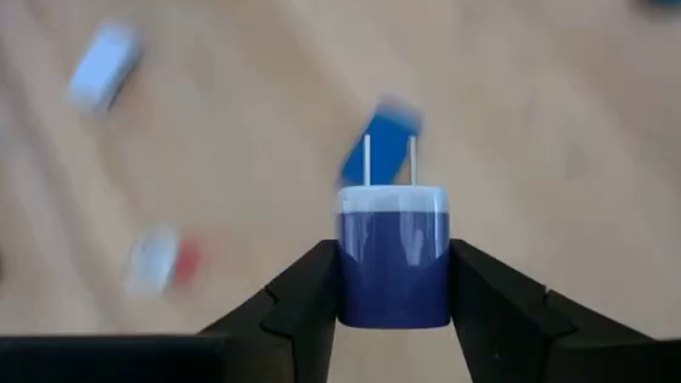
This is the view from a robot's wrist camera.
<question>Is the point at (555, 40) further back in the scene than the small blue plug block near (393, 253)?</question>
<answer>Yes</answer>
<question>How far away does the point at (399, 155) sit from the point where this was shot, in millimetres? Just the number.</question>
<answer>271</answer>
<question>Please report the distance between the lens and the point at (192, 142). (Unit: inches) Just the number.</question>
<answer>12.6</answer>
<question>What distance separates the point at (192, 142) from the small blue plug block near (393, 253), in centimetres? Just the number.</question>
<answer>26.8</answer>
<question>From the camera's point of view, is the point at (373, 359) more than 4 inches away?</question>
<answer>Yes</answer>
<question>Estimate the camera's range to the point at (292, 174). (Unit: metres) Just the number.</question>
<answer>0.301</answer>
